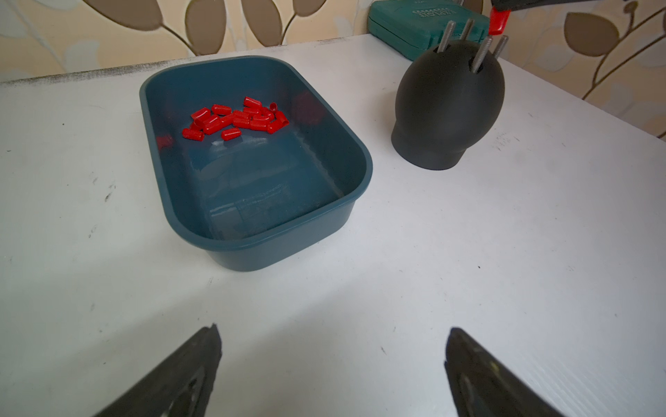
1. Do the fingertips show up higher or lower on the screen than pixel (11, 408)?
In the picture, the fingertips appear higher than pixel (11, 408).
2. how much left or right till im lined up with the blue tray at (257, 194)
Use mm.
For the blue tray at (257, 194): 81 millimeters left.
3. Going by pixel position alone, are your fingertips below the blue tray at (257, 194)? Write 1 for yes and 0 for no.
1.
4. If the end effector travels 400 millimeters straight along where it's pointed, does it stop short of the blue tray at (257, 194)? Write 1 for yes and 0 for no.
0
